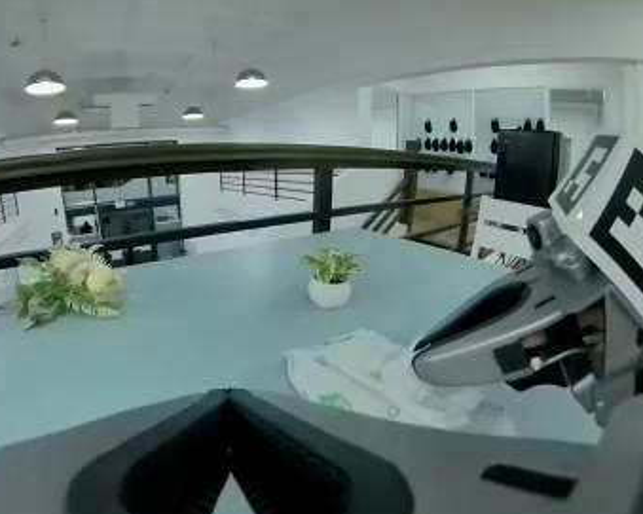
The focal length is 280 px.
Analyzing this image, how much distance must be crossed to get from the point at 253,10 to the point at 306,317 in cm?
489.5

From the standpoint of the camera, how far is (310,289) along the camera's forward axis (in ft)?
1.376

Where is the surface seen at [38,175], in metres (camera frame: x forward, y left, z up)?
(0.391, 0.575, 0.177)

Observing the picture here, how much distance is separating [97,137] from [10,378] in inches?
284.18

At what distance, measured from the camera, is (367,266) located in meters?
0.625

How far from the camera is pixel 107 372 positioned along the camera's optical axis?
0.749 ft

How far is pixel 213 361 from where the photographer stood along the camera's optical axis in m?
0.283

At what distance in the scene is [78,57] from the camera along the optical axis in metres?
3.070

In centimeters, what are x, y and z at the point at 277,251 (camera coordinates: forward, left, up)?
(68.6, 10.2, 1.3)

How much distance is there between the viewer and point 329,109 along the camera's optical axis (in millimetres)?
5000

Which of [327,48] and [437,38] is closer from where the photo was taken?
[437,38]

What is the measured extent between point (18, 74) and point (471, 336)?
21.358 feet

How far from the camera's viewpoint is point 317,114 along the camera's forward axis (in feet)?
16.850

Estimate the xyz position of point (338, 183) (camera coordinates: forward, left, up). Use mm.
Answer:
(4186, -270, 1059)

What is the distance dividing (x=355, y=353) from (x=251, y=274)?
0.313 metres

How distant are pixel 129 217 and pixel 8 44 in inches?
200.43

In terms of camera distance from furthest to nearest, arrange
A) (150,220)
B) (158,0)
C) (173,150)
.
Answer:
(150,220)
(158,0)
(173,150)

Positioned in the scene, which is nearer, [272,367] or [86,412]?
[86,412]

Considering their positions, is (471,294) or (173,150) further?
(173,150)

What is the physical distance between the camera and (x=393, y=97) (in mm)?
4963

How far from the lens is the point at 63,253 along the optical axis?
313 millimetres

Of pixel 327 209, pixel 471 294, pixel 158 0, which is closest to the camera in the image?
pixel 471 294

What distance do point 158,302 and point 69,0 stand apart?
4532 millimetres
